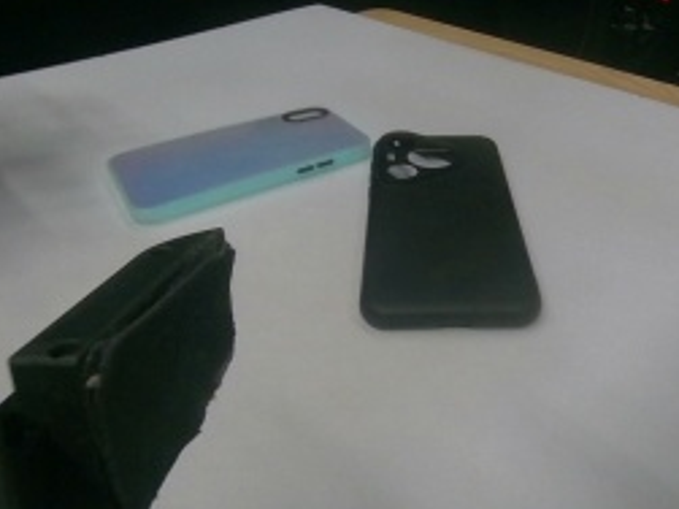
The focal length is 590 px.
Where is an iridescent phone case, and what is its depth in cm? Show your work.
Pixel: (233, 158)
Endpoints: (122, 193), (354, 127)
Size in pixels = √((354 − 122)² + (193 − 127)²) = 241 px
Actual size ≈ 14.5 cm
Distance from the camera = focal length × actual size / size in pixels = 590 × 14.5 / 241 = 35.5 cm
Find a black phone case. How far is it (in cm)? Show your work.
Pixel: (445, 231)
Endpoints: (366, 230), (520, 230)
Size in pixels = 520 − 366 = 154 px
Actual size ≈ 7.5 cm
Distance from the camera = focal length × actual size / size in pixels = 590 × 7.5 / 154 = 28.7 cm
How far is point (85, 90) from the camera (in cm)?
46.3
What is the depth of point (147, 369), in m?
0.07
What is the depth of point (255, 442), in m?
0.20
